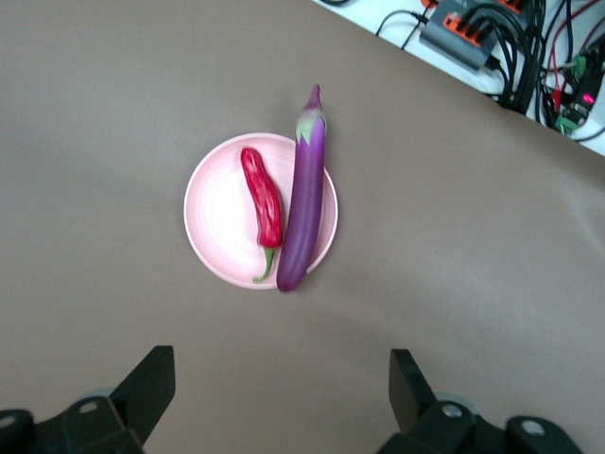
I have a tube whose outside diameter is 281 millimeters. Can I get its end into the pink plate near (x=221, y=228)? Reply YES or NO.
NO

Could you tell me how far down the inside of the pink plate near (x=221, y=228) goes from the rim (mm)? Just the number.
17

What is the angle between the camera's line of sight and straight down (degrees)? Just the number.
2

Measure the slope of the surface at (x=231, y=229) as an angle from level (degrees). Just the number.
1

